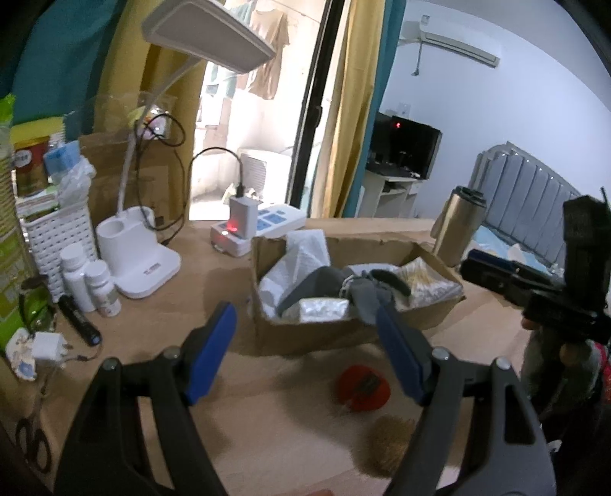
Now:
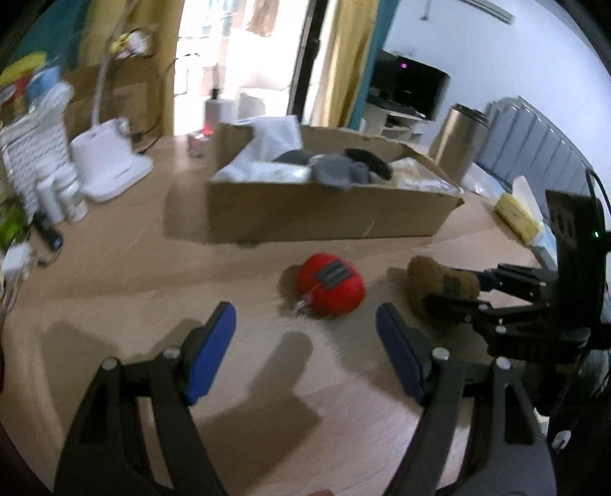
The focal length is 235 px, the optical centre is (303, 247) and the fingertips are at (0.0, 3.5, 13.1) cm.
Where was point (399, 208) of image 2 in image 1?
[415, 316]
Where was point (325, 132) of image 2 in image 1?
[347, 242]
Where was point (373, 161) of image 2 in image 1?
[394, 281]
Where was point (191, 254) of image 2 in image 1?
[244, 367]
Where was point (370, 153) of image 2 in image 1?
[392, 273]
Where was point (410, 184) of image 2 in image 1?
[422, 289]
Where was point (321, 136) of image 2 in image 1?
[344, 246]
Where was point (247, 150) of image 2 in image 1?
[281, 265]
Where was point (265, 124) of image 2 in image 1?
[297, 239]
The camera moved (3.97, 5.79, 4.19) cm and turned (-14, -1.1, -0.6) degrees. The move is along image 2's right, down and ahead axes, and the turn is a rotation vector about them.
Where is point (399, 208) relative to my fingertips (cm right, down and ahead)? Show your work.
Match in image 1: (415, 316)
Lens distortion: too large to triangulate
Depth by eye ≈ 20.3 cm
Right of the camera ≈ 8.9 cm
Down from the camera ≈ -3.5 cm
From the fingertips = (right, down, depth) - fingertips = (8.9, -3.5, 20.3) - (0.0, 3.5, 13.1) = (8.9, -7.0, 7.2) cm
Between the fingers? no
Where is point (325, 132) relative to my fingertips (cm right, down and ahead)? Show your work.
Match in image 1: (347, 242)
Lens distortion: too large to triangulate
Depth by eye ≈ 25.9 cm
Right of the camera ≈ 2.7 cm
Down from the camera ≈ -13.9 cm
From the fingertips = (right, down, depth) - fingertips = (2.7, -13.9, 25.9) - (0.0, 3.5, 13.1) = (2.7, -17.4, 12.8) cm
Between the fingers? no
